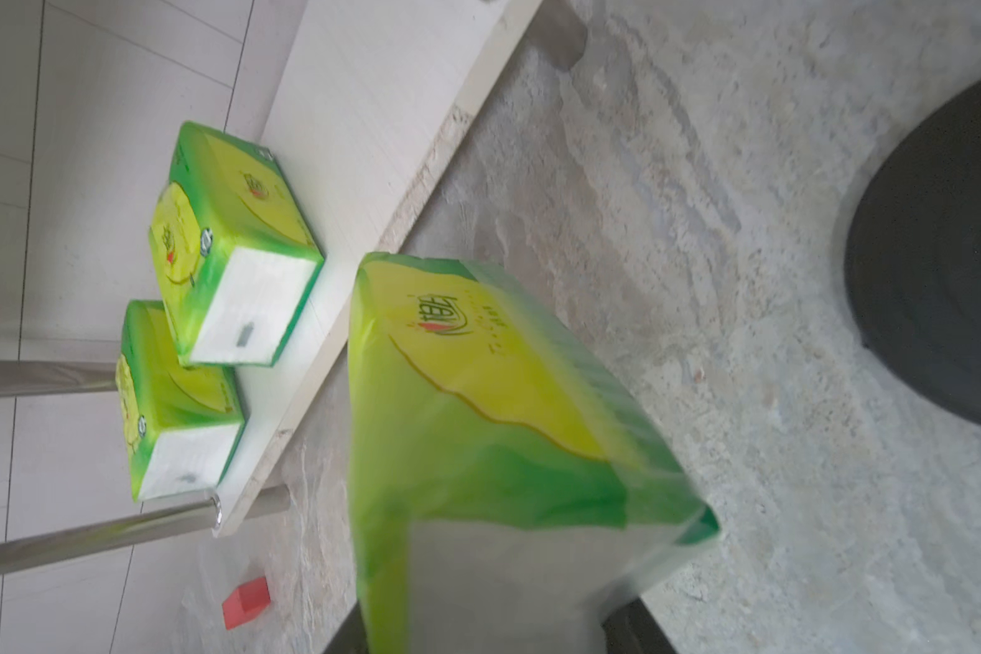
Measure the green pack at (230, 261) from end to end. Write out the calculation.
True size ≈ 15.8 cm
Opposite edges: (200, 363), (265, 149)
Size in the image = √((265 − 200)² + (363 − 149)²) = 224 px
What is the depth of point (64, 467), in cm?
49.2
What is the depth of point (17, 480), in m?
0.469
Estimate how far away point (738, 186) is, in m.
0.183
